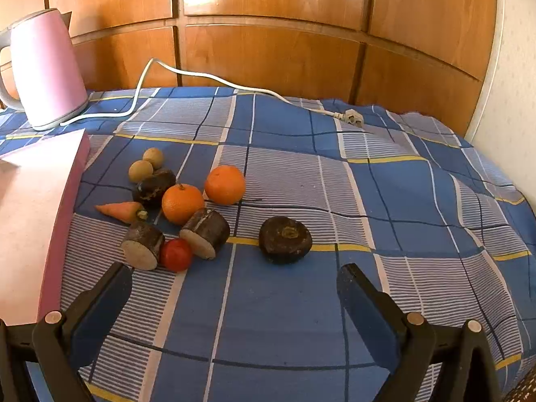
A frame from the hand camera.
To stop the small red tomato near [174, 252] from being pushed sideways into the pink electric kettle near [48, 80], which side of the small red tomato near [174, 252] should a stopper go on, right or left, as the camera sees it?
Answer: left
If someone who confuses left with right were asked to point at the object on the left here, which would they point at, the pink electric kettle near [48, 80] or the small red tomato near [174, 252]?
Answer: the small red tomato
